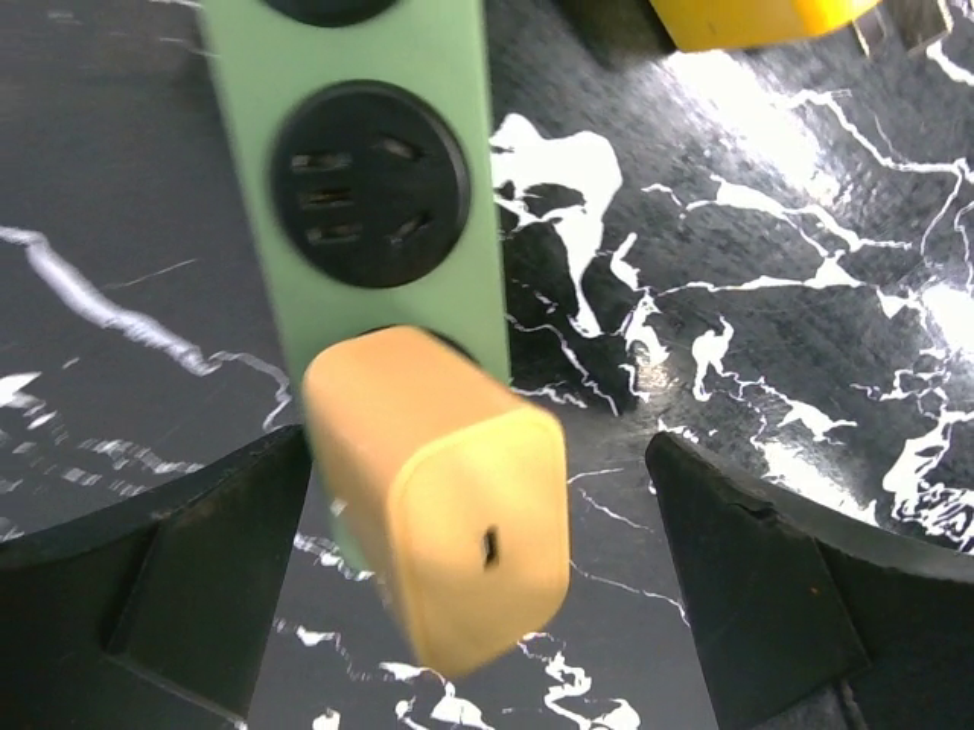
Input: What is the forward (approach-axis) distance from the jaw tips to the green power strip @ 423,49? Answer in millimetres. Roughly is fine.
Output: 21 mm
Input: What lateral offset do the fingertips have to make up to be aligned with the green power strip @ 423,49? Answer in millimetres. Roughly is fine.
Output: 9 mm to the left
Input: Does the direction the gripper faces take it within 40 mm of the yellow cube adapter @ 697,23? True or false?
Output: false
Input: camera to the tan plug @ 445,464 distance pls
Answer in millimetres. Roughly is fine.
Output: 75 mm
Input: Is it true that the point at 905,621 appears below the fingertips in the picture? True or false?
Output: true
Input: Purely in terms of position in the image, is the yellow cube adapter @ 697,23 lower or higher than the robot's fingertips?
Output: higher
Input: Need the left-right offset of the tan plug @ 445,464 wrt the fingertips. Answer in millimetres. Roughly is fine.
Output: 3 mm to the left
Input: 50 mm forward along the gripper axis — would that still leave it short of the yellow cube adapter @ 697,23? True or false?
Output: false
